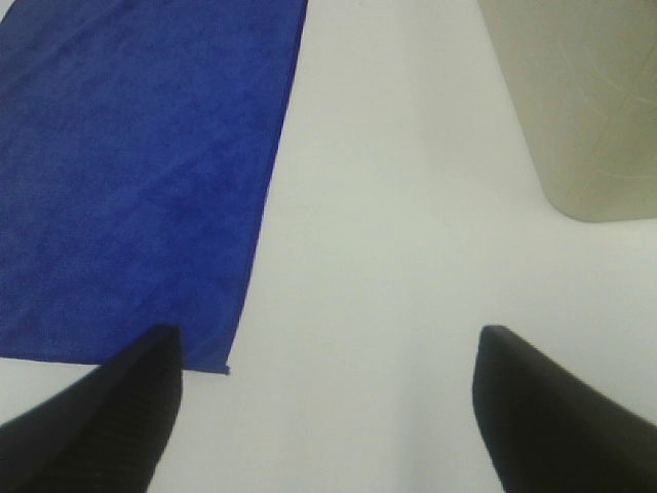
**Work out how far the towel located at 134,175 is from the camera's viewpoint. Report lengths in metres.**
approximately 0.422 m

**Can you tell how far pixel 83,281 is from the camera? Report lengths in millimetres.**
approximately 376 mm

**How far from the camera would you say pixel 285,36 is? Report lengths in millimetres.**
approximately 498 mm

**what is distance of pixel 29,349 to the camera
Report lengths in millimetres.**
approximately 355 mm

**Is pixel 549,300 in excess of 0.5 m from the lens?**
no

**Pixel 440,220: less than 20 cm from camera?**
no

